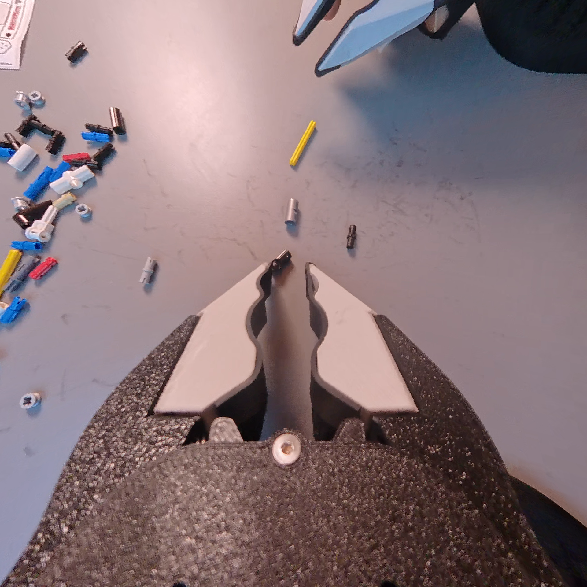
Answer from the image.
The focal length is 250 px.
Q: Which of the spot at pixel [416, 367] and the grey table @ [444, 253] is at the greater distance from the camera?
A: The grey table @ [444, 253].
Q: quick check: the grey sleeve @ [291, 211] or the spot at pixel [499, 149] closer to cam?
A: The grey sleeve @ [291, 211].
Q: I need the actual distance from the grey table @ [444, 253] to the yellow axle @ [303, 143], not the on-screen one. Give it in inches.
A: 5.0 inches.
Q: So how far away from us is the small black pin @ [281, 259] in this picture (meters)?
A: 0.159 meters.
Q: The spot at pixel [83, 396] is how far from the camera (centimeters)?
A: 13.8 centimeters.
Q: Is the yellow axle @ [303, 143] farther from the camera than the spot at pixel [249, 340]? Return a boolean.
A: True
